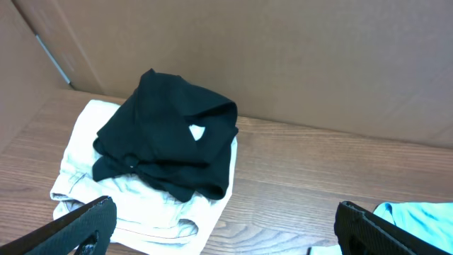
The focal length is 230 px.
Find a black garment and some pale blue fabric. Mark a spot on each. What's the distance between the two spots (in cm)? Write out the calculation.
Black garment: at (148, 147), depth ≈ 33.7 cm
Pale blue fabric: at (423, 219), depth ≈ 43.7 cm
Offset in the image plane ≈ 51.3 cm
Depth offset = 43.7 − 33.7 = 10.0 cm
Total distance = √(offset in the image plane² + depth offset²) = √(51.3² + 10.0²) = 52.3 cm
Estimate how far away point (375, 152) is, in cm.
53.2
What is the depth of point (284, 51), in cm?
39.7
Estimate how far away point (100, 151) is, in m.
0.364
